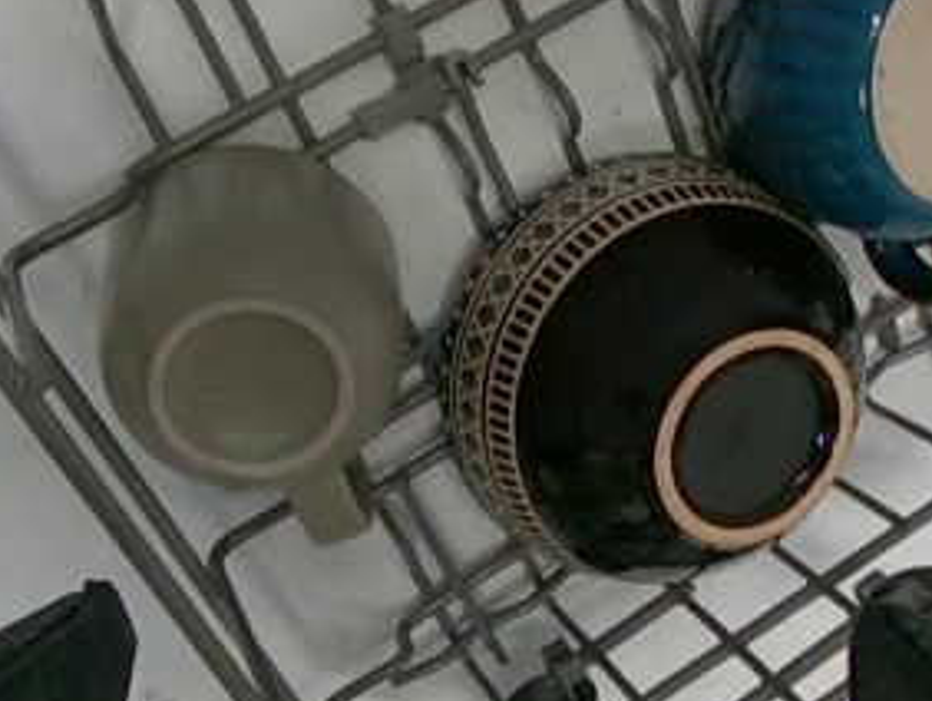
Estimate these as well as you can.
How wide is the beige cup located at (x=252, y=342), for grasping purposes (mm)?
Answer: Around 58 mm, I'd say.
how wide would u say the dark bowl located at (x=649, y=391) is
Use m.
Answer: About 0.104 m, judging by the image.
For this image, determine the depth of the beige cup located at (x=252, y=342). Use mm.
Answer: Somewhere near 249 mm.
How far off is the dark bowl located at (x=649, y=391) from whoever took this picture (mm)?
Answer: That's 287 mm.
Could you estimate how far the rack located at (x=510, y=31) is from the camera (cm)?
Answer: The depth is 30.6 cm.
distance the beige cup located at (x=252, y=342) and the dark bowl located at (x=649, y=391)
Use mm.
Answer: About 88 mm apart.
